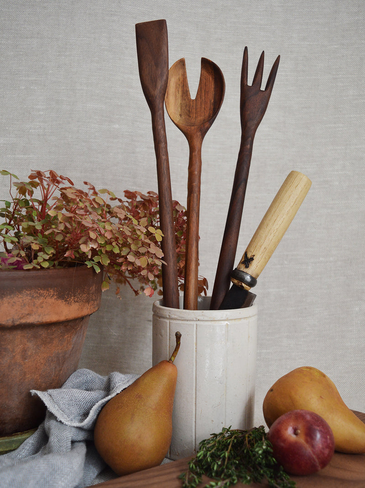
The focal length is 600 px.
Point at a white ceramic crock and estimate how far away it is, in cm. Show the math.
Pixel: (208, 370)
Opposite edges: (195, 453), (206, 298)
Size in the image = √((206 - 195)² + (453 - 298)²) = 155 px
True size ≈ 12.5 cm
Depth = focal length × true size / size in the image = 600 × 12.5 / 155 = 48.4 cm
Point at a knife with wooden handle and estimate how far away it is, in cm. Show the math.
Pixel: (266, 241)
Opposite edges: (229, 308), (302, 173)
Size in the image = √((302 - 229)² + (308 - 173)²) = 153 px
True size ≈ 12.9 cm
Depth = focal length × true size / size in the image = 600 × 12.9 / 153 = 50.6 cm
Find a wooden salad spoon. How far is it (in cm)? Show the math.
Pixel: (194, 133)
Opposite edges: (190, 309), (202, 57)
Size in the image = √((202 - 190)² + (309 - 57)²) = 252 px
True size ≈ 22.4 cm
Depth = focal length × true size / size in the image = 600 × 22.4 / 252 = 53.3 cm
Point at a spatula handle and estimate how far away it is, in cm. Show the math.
Pixel: (155, 101)
Opposite edges: (151, 21), (173, 308)
Size in the image = √((173 - 151)² + (308 - 21)²) = 288 px
True size ≈ 24.5 cm
Depth = focal length × true size / size in the image = 600 × 24.5 / 288 = 51.0 cm
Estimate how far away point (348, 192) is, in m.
0.706
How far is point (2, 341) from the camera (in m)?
0.457
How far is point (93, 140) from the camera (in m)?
0.670
